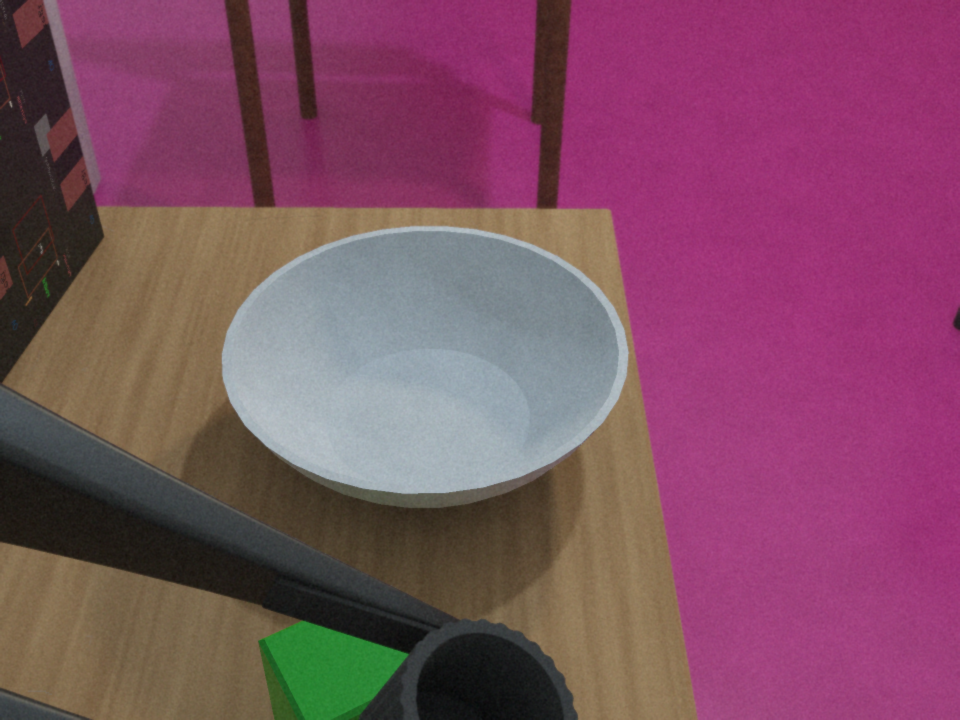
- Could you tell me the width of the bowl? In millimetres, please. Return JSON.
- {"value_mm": 129}
